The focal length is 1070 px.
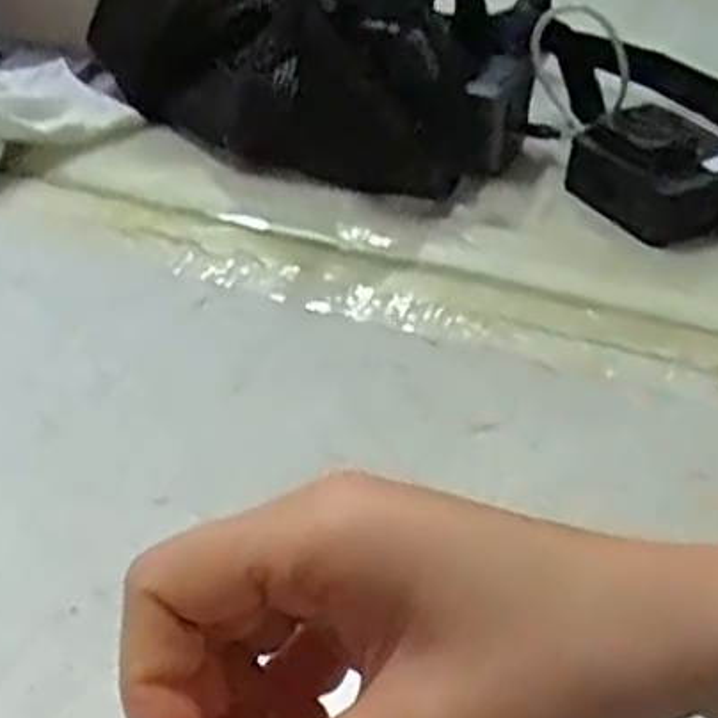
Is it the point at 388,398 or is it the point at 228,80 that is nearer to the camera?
the point at 388,398

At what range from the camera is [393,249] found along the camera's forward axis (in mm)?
555

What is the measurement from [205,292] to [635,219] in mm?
234

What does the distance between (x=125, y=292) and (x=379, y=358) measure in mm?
132

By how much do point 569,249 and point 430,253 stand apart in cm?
7.4

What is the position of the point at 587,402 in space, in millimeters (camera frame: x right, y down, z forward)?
(101, 19, 472)

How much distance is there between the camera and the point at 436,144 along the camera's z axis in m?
0.606

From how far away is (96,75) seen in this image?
687 mm

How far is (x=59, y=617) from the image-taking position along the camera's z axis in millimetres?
363

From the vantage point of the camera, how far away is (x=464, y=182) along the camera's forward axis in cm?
60.9

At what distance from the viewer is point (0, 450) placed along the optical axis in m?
0.438

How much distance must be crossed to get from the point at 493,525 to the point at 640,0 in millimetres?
779

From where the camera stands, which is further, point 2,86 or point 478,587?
point 2,86

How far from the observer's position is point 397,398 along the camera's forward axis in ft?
1.546

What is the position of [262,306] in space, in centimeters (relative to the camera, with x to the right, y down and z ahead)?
(-4.6, -2.4, 51.3)

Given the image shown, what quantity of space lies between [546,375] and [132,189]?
0.852 ft

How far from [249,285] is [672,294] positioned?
207 mm

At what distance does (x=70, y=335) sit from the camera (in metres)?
0.503

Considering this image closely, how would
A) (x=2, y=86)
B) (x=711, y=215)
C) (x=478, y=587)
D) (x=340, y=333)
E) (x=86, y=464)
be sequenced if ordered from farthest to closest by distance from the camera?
(x=2, y=86) > (x=711, y=215) > (x=340, y=333) > (x=86, y=464) > (x=478, y=587)

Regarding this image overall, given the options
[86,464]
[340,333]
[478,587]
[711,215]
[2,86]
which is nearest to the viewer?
[478,587]

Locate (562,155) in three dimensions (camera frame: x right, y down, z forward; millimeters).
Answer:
(115, -114, 620)

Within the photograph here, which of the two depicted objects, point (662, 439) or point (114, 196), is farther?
point (114, 196)

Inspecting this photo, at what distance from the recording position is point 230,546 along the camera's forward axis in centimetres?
21.5
